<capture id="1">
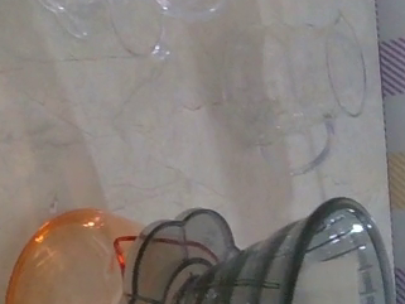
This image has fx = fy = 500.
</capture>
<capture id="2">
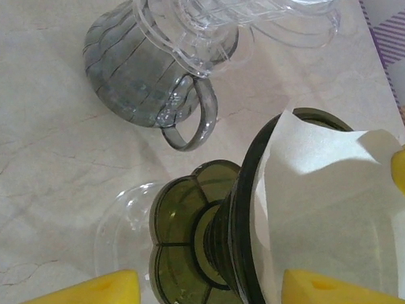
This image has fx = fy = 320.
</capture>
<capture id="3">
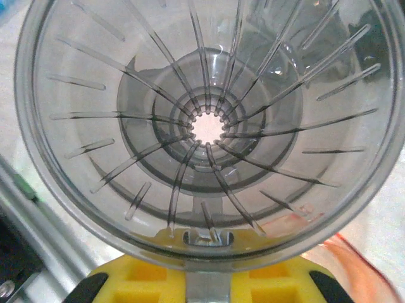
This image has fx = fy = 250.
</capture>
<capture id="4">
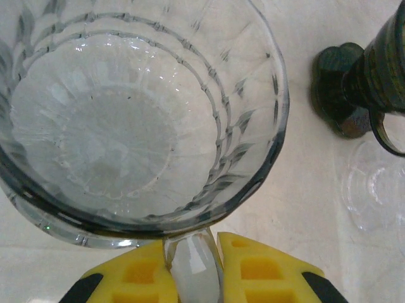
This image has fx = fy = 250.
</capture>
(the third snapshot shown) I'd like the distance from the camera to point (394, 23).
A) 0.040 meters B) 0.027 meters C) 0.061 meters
C

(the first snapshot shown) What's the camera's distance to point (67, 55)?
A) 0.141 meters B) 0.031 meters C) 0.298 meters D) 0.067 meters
C

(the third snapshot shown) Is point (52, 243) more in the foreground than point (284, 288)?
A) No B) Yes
A

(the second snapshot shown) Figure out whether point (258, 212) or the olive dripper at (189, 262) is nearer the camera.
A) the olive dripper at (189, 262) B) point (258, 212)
B

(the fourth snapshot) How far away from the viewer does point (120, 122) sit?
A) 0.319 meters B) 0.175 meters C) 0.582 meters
B

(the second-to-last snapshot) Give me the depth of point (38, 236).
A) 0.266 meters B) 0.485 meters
A

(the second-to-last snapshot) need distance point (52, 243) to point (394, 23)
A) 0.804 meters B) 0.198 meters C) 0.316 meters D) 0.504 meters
C

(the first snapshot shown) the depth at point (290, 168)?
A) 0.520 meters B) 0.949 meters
A

